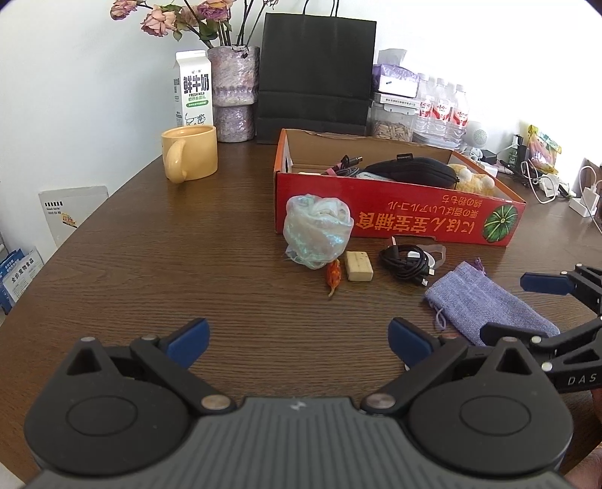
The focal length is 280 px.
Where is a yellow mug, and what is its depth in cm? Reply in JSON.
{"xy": [189, 146], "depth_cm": 39.0}
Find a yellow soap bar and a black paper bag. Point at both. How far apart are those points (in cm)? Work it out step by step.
Yellow soap bar: at (358, 265), depth ~ 25.0 cm
Black paper bag: at (316, 61), depth ~ 52.4 cm
Difference across the image ~ 43.6 cm
Depth difference = 52.4 - 25.0 = 27.4 cm
Straight-line distance = sqrt(difference across the image**2 + depth difference**2) = sqrt(43.6**2 + 27.4**2) = 51.5 cm
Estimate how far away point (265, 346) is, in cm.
19.0
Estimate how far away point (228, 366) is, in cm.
17.4
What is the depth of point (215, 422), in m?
0.051
